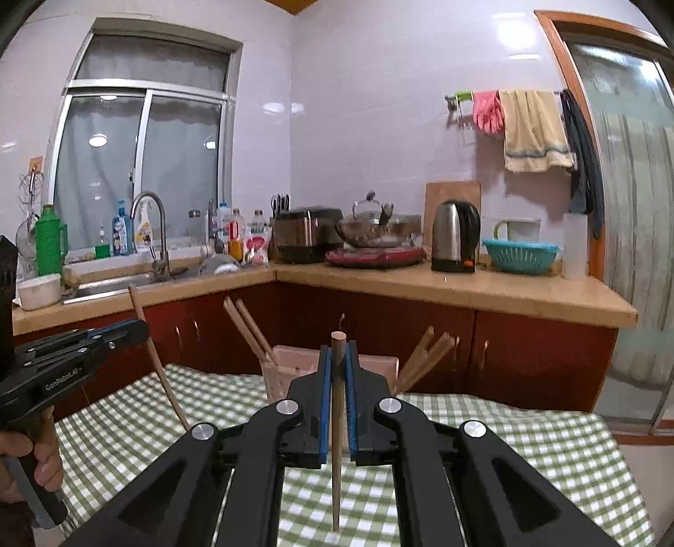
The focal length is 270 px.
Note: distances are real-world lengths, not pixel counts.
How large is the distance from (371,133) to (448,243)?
0.839m

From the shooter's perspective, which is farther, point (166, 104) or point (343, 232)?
point (166, 104)

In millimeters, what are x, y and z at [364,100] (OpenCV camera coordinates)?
(151, -967, 1291)

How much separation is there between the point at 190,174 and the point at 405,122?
1.246m

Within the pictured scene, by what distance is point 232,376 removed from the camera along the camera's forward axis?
574 mm

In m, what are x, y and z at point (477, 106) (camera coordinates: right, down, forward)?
(0.557, -0.673, 0.833)

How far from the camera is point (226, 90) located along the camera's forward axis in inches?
54.80

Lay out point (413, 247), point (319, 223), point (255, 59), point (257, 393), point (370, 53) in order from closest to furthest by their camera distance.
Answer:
point (257, 393) < point (413, 247) < point (319, 223) < point (370, 53) < point (255, 59)

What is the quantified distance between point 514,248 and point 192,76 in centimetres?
202.9

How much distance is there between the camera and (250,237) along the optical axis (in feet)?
4.173

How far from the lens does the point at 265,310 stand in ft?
3.258

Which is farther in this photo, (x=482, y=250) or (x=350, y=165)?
(x=350, y=165)

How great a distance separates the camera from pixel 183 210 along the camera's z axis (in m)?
1.386

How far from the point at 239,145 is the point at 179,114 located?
0.487 meters

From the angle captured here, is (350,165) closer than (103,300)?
No

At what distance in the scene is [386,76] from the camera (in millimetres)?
1176

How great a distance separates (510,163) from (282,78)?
64.00 inches

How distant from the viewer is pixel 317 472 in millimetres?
302

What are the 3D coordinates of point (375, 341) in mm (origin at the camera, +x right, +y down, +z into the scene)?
(112, 194, 760)

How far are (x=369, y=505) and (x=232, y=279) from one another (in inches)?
30.97

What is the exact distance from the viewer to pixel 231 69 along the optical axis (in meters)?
1.355

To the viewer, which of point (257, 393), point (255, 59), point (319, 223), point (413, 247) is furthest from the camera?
point (255, 59)

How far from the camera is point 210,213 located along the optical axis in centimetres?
127.8
